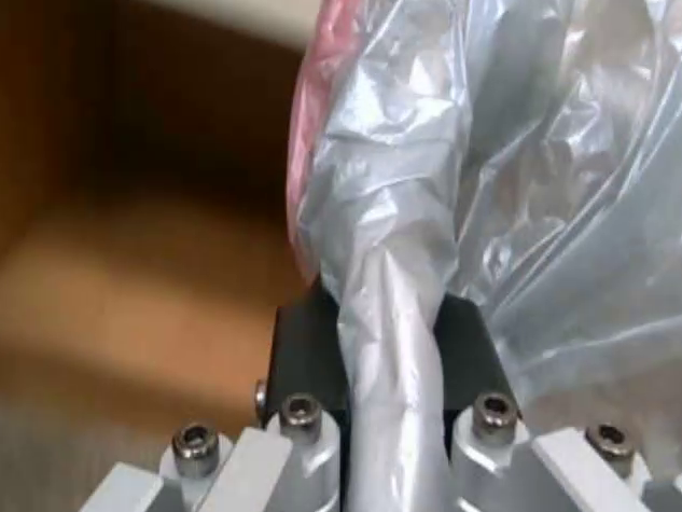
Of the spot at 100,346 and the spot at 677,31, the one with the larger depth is the spot at 100,346.
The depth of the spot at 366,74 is 124 mm.
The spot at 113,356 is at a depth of 402 mm.
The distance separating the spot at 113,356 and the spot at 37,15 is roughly 209 mm.
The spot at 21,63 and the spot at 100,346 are 174 mm apart.
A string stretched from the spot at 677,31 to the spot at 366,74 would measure 76 mm.
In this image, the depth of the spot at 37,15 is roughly 407 mm.
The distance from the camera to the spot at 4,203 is 410 mm.
